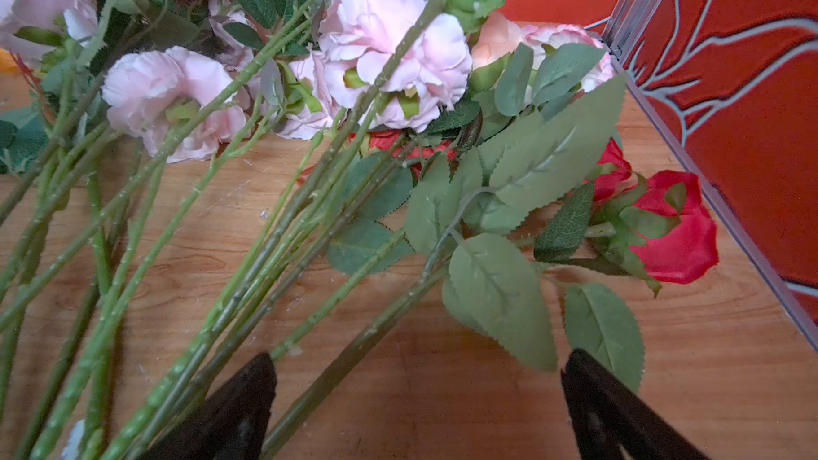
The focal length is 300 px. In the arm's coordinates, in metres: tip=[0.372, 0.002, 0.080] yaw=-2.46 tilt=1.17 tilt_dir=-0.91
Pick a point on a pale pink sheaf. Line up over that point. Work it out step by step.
Pale pink sheaf: at (372, 12)
Where the gripper would land: (411, 400)
Gap right in the picture ~ -0.024 m
Gap up in the picture ~ 0.138 m
Picture right, in the arm's axes = (cos(yaw), sin(yaw)) = (cos(-2.46), sin(-2.46)) = (-0.777, -0.630)
Picture up, in the arm's axes = (-sin(yaw), cos(yaw)) = (0.630, -0.777)
Move = gap right * picture right + gap up * picture up = -0.024 * (-0.777, -0.630) + 0.138 * (0.630, -0.777) = (0.106, -0.092) m
Goal = tip + move = (0.372, 0.002) + (0.106, -0.092) = (0.478, -0.090) m
Length of the move = sqrt(0.106**2 + (-0.092)**2) = 0.140 m
Lined up to begin with (within 0.02 m)? 0.140 >= 0.02, so no
